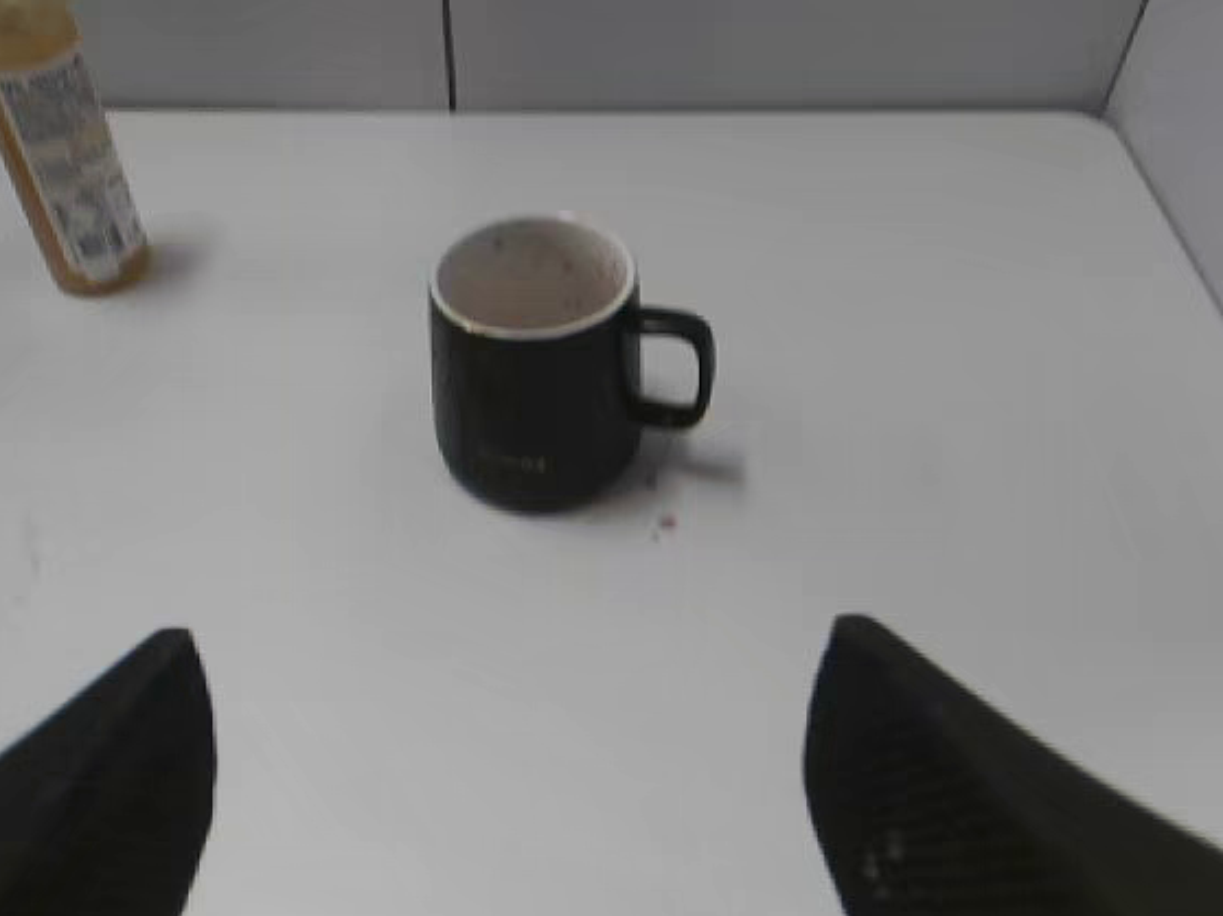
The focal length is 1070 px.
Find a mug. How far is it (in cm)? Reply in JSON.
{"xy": [529, 356], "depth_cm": 38.9}
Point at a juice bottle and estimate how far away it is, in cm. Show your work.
Position in the image: (36, 97)
Edges: (2, 158), (106, 124)
Size in pixels = √((106 − 2)² + (158 − 124)²) = 109 px
True size ≈ 4.9 cm
Depth = focal length × true size ÷ size in pixels = 1070 × 4.9 ÷ 109 = 48.1 cm
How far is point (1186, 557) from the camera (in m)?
0.422
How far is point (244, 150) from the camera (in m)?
0.646
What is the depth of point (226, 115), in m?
0.675
